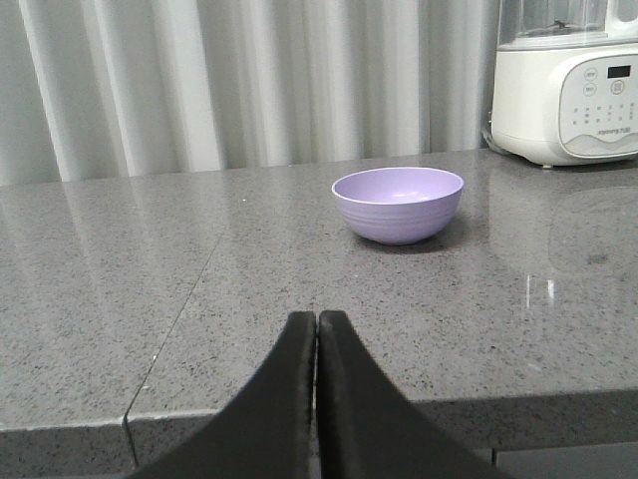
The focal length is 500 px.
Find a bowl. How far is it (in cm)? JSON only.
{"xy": [402, 205], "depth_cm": 45.5}
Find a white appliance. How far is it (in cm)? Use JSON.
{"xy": [565, 75], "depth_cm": 65.1}
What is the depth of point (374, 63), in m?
0.879
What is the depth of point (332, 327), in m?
0.106
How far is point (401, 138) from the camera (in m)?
0.916
